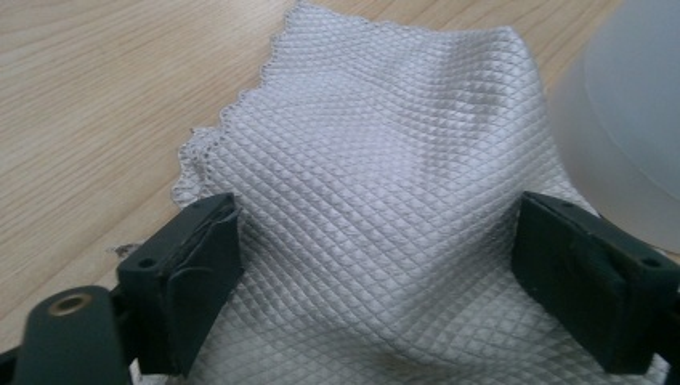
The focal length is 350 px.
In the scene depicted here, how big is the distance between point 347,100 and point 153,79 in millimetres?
76

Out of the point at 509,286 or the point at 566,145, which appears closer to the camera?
the point at 509,286

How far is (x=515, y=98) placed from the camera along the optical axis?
0.306 ft

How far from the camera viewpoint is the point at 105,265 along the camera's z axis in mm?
103

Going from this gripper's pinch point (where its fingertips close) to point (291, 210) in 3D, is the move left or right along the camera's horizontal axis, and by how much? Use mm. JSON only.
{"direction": "left", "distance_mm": 22}

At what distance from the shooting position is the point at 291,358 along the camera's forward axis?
85mm

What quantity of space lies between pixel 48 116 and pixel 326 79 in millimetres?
99

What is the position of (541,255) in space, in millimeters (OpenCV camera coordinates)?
(47, 15, 81)

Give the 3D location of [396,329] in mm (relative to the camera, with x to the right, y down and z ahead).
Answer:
(13, 31, 79)

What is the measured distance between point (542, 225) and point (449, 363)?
38mm

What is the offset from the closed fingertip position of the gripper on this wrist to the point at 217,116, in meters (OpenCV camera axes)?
(-0.054, -0.035, 0.011)

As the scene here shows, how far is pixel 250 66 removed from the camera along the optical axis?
0.437 feet

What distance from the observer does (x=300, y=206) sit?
0.090 metres

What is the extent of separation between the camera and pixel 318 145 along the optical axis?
0.315 ft

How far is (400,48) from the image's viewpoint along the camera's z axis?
4.99 inches

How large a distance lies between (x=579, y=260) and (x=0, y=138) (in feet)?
0.568

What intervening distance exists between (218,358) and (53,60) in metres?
0.129

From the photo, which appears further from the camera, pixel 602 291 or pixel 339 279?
pixel 339 279

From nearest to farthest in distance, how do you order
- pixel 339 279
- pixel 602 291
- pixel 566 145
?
pixel 602 291
pixel 339 279
pixel 566 145

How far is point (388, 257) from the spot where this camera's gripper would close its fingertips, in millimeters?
33

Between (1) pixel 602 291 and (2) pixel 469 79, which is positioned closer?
(1) pixel 602 291

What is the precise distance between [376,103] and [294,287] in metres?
0.061

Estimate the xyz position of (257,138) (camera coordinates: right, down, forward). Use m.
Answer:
(-0.023, -0.015, 0.098)

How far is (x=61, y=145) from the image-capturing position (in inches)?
4.64

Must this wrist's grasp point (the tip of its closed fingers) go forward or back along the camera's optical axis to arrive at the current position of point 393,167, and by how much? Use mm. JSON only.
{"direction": "back", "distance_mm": 20}

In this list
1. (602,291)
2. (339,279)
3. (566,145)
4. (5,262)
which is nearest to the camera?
(602,291)

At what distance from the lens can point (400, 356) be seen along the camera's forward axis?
0.263 feet
